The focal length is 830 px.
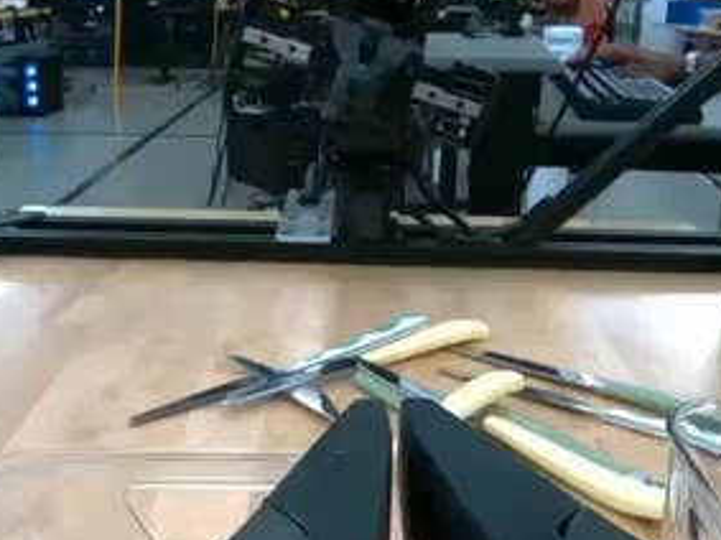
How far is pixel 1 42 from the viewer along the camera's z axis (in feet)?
17.528

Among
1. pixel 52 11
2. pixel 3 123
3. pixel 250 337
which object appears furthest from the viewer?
pixel 3 123

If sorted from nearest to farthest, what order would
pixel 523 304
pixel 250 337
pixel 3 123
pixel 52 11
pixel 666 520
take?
1. pixel 666 520
2. pixel 250 337
3. pixel 523 304
4. pixel 52 11
5. pixel 3 123

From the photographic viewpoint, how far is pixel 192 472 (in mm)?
428

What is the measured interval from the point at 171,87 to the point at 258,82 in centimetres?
537.6

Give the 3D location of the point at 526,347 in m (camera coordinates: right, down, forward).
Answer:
(0.118, 0.056, 0.598)

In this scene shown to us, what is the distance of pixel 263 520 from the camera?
0.069 m

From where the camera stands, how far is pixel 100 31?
5.227 meters

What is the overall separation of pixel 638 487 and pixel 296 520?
386 millimetres

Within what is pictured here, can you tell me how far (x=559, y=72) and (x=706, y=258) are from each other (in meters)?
0.483

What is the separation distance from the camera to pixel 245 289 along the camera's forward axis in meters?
0.701

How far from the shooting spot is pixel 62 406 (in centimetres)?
49.2

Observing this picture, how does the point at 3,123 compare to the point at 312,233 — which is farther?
the point at 3,123

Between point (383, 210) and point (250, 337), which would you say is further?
point (383, 210)

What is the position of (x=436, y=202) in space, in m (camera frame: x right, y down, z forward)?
(0.071, -0.063, 0.793)

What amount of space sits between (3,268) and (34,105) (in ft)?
17.156

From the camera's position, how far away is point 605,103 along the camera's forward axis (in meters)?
1.179

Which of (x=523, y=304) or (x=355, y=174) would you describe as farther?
(x=355, y=174)

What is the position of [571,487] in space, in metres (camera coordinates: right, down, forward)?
(0.108, 0.112, 0.426)

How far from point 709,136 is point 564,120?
192 millimetres

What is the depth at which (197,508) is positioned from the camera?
0.397 m

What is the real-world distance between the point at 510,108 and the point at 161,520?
872 mm

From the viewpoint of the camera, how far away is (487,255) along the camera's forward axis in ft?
2.545
